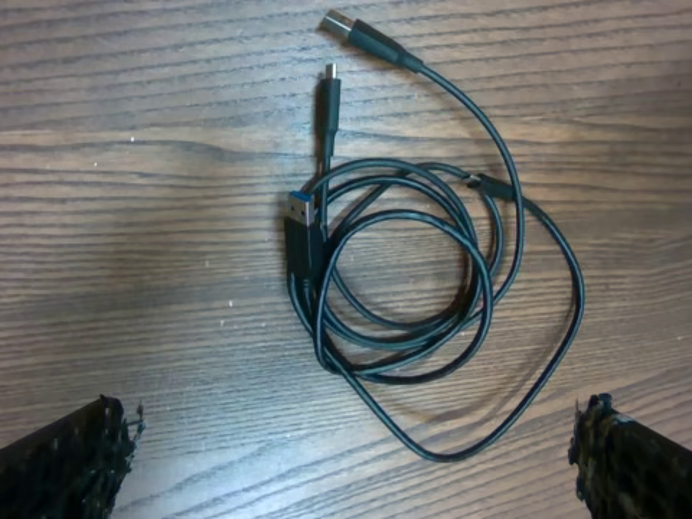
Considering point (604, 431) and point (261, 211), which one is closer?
point (604, 431)

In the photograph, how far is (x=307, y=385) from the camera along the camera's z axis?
0.823ft

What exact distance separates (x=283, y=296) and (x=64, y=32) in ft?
0.49

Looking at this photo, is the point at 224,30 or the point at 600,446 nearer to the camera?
the point at 600,446

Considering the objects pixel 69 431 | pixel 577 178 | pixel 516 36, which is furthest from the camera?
pixel 577 178

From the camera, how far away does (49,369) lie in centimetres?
22.2

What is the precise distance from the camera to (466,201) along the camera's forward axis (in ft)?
0.82

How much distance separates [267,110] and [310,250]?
7.1 centimetres

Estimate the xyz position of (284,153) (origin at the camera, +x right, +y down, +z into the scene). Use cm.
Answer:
(-2.9, -5.1, 22.6)

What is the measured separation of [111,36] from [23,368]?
155mm

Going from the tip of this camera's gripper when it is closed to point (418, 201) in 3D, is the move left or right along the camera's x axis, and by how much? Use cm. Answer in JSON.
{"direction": "right", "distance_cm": 3.6}

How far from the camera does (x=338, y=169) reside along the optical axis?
222 millimetres

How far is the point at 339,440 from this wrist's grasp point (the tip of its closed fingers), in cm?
17.9

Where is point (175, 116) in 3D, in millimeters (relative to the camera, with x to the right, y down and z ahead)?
(-77, -65, 213)

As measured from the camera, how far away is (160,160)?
21.5cm

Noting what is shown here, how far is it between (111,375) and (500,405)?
216 millimetres

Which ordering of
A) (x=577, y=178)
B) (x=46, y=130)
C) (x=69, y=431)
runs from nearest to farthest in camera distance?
(x=69, y=431) < (x=46, y=130) < (x=577, y=178)

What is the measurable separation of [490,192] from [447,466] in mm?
165

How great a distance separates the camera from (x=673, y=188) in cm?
27.8

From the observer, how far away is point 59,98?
203 mm

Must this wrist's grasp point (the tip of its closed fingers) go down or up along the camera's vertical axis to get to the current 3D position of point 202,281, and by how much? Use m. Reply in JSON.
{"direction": "up", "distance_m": 0.023}

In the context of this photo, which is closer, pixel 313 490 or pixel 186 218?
pixel 186 218

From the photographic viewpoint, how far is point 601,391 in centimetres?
29.5

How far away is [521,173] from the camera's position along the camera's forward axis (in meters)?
0.26

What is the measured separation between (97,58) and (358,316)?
0.17m

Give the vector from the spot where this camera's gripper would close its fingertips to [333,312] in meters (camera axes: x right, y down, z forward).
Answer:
(-0.008, -0.006, 0.151)

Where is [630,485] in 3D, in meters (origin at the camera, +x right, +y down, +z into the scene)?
(0.049, 0.039, 0.079)
